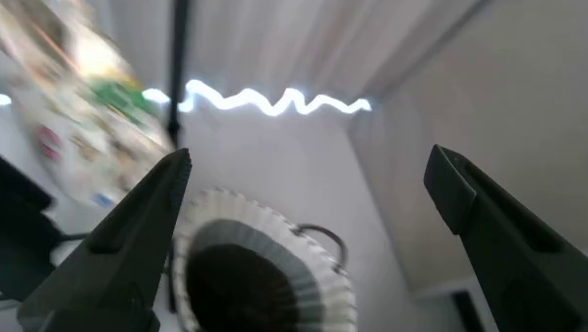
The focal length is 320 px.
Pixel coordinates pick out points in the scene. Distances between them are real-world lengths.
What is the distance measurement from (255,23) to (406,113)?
2.280ft

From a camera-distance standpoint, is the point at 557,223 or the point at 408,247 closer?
the point at 557,223

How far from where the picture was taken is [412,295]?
1313mm

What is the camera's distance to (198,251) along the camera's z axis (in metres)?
0.91

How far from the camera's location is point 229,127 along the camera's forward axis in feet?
4.50

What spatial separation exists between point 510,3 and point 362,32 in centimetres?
45.6

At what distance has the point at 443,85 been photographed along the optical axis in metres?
1.17

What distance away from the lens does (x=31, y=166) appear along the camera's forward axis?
1029 millimetres

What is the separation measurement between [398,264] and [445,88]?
744mm

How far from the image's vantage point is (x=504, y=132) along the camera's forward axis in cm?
98.1

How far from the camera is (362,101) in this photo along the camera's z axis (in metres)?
1.55

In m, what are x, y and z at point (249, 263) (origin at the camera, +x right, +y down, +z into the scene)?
(-0.140, 0.303, 0.989)

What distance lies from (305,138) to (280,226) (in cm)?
70.1

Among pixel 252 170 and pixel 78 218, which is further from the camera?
pixel 252 170

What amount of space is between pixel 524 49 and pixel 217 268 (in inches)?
43.67

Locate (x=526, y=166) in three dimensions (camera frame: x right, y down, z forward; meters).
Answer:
(0.671, 0.003, 0.930)

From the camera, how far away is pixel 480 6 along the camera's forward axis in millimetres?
1066

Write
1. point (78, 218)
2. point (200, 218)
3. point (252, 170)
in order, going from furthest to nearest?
point (252, 170) → point (78, 218) → point (200, 218)

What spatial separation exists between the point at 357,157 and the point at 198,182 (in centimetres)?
76.6

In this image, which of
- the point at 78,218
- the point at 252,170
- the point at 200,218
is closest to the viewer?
the point at 200,218

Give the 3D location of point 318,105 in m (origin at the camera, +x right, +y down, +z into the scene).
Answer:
(0.118, -0.296, 1.580)

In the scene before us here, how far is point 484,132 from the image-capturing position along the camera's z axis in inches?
40.82

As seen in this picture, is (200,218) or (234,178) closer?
(200,218)
